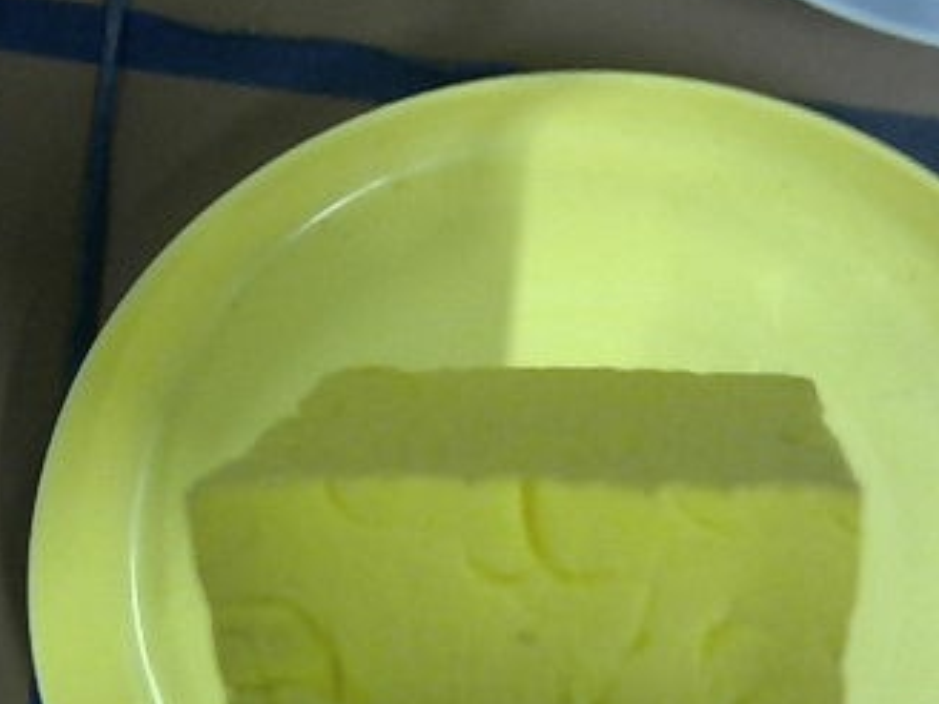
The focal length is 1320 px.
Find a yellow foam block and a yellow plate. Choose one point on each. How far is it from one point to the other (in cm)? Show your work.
Yellow foam block: pixel (531, 610), depth ≈ 11.3 cm
Yellow plate: pixel (582, 216), depth ≈ 23.2 cm
Gap across the image ≈ 4.3 cm
Depth gap = 23.2 - 11.3 = 11.9 cm
Total distance = √(gap across the image² + depth gap²) = √(4.3² + 11.9²) = 12.7 cm
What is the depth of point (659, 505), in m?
0.11
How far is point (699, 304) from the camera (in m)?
0.23
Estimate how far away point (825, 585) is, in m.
0.11
